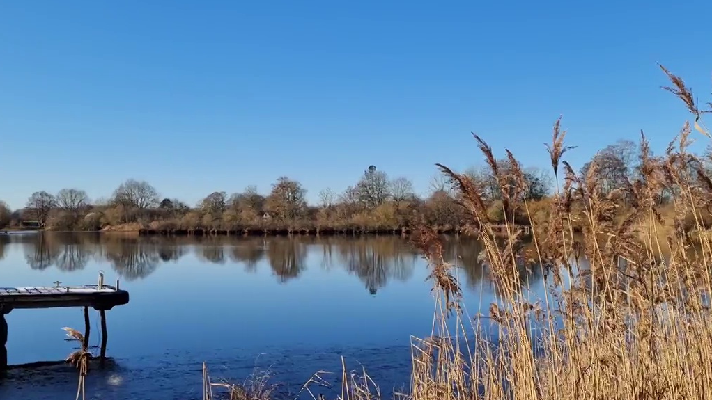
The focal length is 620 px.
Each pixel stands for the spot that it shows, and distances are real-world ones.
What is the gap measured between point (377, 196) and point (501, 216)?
57474mm

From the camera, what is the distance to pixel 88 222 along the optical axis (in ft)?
190

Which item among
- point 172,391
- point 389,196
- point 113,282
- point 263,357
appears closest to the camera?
point 172,391

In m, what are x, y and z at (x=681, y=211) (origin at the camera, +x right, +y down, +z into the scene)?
(1.97, 0.07, 3.79)

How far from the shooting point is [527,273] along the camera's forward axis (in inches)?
132

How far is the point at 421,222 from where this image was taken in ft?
11.9

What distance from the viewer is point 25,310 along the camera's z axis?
1668 cm

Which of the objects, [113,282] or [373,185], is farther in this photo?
[373,185]

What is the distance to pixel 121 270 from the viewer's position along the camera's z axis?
2453 cm

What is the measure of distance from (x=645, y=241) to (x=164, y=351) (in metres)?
10.1

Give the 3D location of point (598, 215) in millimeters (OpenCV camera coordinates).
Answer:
(1204, 75, 3109)

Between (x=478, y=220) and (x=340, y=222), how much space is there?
49106mm

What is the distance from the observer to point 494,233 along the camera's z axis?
3539 millimetres

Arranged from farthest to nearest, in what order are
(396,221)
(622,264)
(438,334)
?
1. (396,221)
2. (622,264)
3. (438,334)

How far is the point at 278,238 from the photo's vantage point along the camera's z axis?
48108 mm

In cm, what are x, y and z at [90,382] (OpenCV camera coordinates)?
(-421, 290, 972)

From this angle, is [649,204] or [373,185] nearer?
[649,204]

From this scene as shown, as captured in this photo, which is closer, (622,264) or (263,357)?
(622,264)

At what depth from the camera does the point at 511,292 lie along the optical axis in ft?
10.1

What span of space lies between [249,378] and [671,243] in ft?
23.9

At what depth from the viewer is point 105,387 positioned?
30.9 feet

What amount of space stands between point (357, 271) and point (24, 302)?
1551 cm

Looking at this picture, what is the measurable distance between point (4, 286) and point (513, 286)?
738 inches
